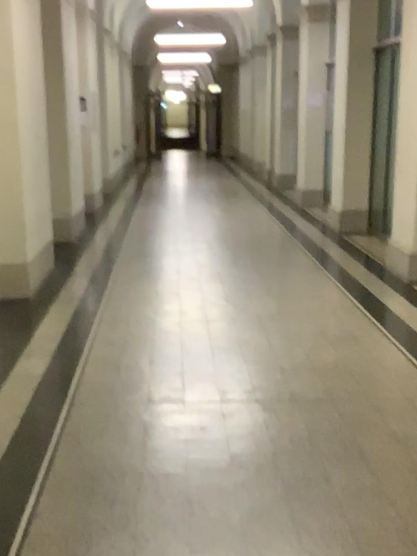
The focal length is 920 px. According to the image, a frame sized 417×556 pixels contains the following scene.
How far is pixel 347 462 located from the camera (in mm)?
4000

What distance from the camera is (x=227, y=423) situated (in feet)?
14.7

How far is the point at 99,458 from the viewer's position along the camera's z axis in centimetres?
406

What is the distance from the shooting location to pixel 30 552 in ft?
10.4

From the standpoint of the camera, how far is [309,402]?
4.79 metres
